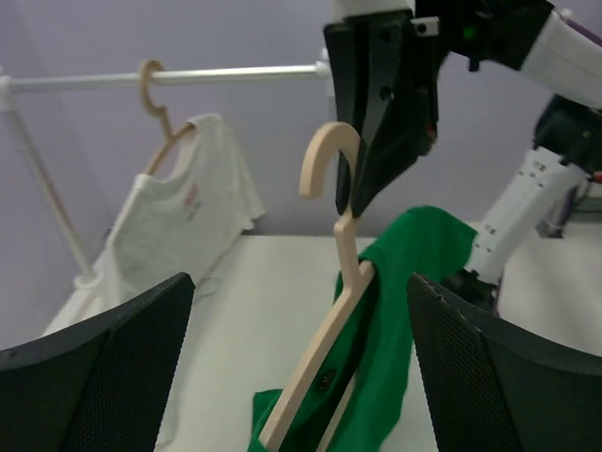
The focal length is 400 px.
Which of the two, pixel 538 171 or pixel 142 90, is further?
pixel 142 90

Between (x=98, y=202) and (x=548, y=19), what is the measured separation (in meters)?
0.947

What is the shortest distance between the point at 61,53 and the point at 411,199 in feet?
2.510

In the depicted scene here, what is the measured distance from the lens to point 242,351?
0.673m

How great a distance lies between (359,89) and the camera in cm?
26.5

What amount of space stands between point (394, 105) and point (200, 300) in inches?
24.34

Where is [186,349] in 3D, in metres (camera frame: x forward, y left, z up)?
(0.683, 0.197, -0.214)

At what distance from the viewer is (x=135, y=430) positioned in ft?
0.348

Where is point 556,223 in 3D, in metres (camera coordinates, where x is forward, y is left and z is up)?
(0.824, -0.551, 0.004)

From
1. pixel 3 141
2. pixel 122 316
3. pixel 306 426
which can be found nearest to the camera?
pixel 122 316

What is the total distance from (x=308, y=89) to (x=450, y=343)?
2.350ft

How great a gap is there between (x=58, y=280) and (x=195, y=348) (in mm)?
361

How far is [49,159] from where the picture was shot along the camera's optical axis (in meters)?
0.809

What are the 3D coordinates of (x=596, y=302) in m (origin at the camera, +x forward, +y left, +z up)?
(0.694, -0.541, -0.139)

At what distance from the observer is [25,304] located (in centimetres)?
74.5

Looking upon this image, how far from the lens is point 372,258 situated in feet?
0.996

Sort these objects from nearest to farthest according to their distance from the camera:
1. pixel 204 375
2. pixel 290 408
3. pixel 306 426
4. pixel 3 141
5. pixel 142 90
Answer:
pixel 290 408
pixel 306 426
pixel 142 90
pixel 204 375
pixel 3 141

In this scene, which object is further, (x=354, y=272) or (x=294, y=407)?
(x=354, y=272)

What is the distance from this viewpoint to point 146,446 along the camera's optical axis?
0.367 feet

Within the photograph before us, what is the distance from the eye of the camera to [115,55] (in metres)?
0.770

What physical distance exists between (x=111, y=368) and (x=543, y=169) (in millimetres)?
547

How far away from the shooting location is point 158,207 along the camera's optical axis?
0.577 m

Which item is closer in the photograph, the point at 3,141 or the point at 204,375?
the point at 204,375
